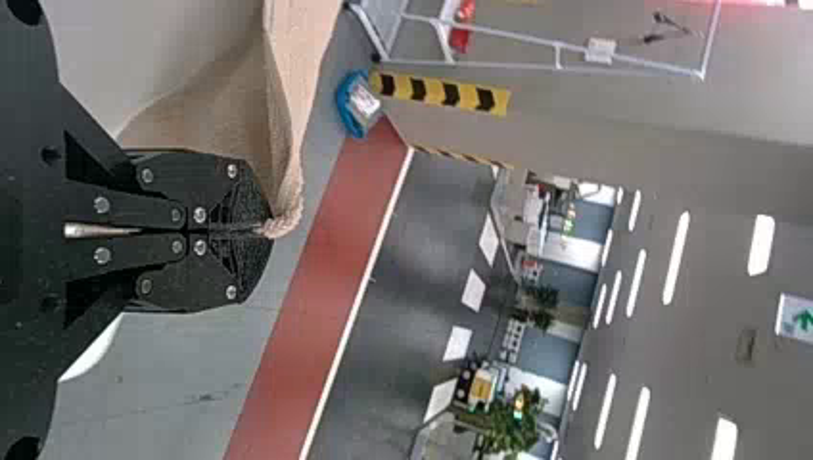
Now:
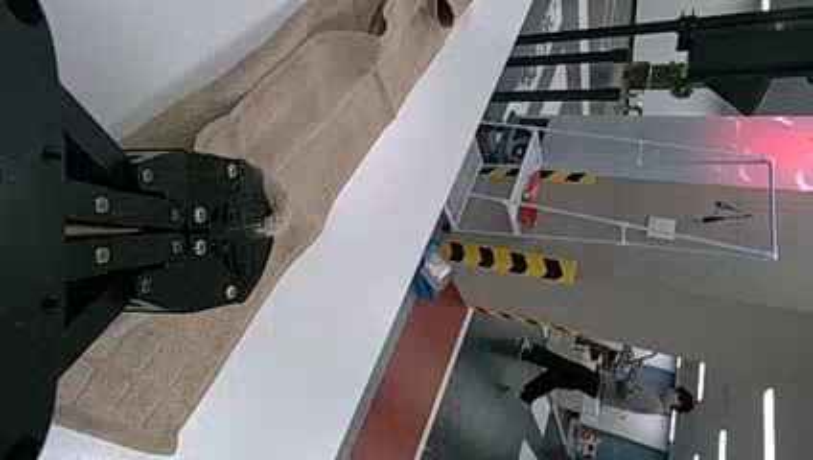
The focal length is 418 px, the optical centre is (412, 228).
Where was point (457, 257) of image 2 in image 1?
[388, 91]
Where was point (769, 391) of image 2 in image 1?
[685, 214]
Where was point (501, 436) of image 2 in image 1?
[448, 267]
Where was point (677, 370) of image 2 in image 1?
[617, 204]
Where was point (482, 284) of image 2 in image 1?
[416, 120]
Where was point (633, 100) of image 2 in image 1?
out of view
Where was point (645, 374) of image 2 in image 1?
[587, 209]
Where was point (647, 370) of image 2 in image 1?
[589, 205]
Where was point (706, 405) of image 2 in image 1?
[635, 231]
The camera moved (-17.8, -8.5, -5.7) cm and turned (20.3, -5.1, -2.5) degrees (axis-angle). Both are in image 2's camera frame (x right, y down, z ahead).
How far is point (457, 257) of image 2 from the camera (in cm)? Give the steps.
In image 1: (388, 91)
Lens distortion: small
Corrected for the turn = (388, 91) rotated by (-20.3, 5.1, 2.5) degrees = (428, 244)
Disparity in x = 428 − 457 = -29 px
Pixels from centre = 428 − 412 = 16 px
Depth = (focal length × move right − pixels from centre × move ahead) ÷ disparity = (418 × (-17.8) − 16 × (-5.7)) ÷ (-29) = (-7440.4 − (-91.2)) ÷ (-29) = -7349.2 ÷ (-29) = 253.4 cm
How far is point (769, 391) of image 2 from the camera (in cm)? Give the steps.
In image 1: (685, 214)
Lens distortion: small
Corrected for the turn = (685, 214) rotated by (-20.3, 5.1, 2.5) degrees = (758, 386)
Disparity in x = 758 − 769 = -11 px
Pixels from centre = 758 − 412 = 346 px
Depth = (focal length × move right − pixels from centre × move ahead) ÷ disparity = (418 × (-17.8) − 346 × (-5.7)) ÷ (-11) = (-7440.4 − (-1972.2)) ÷ (-11) = -5468.2 ÷ (-11) = 497.1 cm
